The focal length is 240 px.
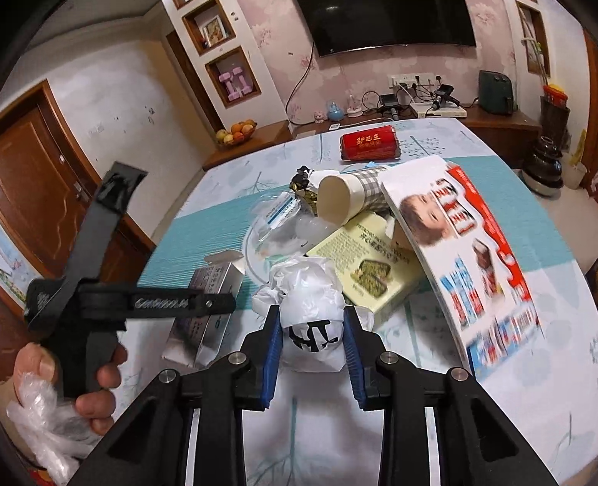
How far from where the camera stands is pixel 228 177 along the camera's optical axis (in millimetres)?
448

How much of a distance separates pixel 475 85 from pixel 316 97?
1.175 m

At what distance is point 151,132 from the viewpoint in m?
1.873

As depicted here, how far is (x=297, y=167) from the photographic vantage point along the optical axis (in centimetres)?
37.3

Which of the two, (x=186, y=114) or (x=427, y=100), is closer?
(x=427, y=100)

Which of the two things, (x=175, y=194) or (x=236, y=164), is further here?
(x=175, y=194)

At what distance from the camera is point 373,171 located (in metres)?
0.205

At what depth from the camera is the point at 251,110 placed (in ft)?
4.595

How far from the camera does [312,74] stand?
1.253 m

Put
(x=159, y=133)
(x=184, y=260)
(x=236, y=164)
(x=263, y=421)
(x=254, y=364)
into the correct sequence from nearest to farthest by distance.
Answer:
(x=254, y=364) → (x=263, y=421) → (x=184, y=260) → (x=236, y=164) → (x=159, y=133)

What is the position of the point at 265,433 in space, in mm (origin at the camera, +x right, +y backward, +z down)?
(-26, -125, 134)

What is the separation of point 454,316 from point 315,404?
10.7 cm

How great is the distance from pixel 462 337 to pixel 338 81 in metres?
1.613

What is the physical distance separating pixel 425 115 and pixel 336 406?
1420mm

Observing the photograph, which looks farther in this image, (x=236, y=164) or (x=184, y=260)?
(x=236, y=164)

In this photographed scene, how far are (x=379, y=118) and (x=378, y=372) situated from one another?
1432 mm

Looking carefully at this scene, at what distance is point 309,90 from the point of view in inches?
52.62

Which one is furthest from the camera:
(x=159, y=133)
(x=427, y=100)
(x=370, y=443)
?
(x=159, y=133)

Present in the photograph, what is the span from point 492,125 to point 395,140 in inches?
50.32

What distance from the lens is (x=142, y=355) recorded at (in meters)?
0.211

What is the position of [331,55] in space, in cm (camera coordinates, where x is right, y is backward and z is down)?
(18.1, -112.9, -118.7)

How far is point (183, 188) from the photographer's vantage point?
94.09 inches

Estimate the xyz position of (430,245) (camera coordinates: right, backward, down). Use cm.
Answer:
(7.7, -12.4, 0.1)
